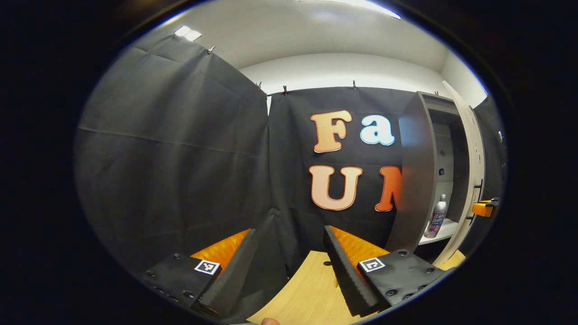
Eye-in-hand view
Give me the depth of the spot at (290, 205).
99.4 cm.

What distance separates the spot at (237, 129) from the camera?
76.6 cm.

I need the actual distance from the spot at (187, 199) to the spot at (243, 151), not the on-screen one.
44.4 cm.

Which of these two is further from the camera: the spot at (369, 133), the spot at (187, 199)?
The spot at (369, 133).

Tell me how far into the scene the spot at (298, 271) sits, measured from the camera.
60.4 cm.

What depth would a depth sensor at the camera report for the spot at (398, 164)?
68.8 cm.

